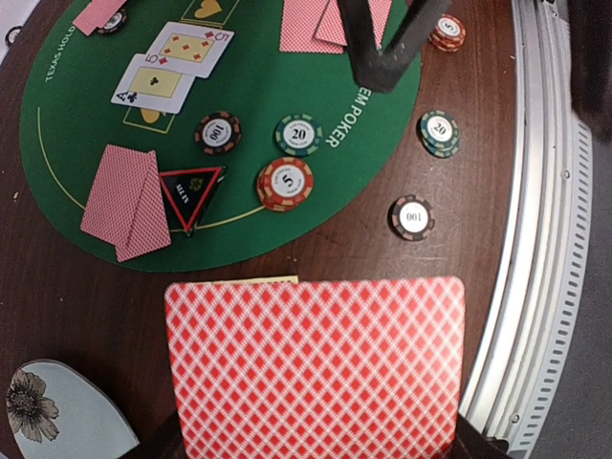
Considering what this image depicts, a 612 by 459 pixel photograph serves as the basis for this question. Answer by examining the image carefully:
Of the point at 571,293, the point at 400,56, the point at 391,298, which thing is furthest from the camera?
the point at 571,293

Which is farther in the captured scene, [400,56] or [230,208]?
[230,208]

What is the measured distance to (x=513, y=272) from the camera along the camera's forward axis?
0.904ft

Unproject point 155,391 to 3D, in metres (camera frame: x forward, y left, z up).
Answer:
(0.252, 0.148, -0.142)

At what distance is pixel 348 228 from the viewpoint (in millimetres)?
272

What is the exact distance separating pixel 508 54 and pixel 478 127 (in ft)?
0.425

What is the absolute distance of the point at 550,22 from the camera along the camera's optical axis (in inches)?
12.07

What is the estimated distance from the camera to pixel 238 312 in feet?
0.201

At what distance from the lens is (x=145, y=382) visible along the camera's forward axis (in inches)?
9.95

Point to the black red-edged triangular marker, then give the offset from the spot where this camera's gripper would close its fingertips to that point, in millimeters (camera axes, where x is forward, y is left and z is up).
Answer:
(191,193), offset (162, 104, 91)

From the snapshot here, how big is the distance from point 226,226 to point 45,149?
9.48 inches

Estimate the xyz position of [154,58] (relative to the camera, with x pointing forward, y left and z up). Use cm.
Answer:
(27.4, 16.9, 19.0)

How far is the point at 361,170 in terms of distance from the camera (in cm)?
27.4

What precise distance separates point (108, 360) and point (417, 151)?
1.166ft

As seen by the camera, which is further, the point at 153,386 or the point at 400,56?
the point at 153,386

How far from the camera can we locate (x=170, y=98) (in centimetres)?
27.1

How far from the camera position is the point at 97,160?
10.39 inches

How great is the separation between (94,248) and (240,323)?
0.277 metres
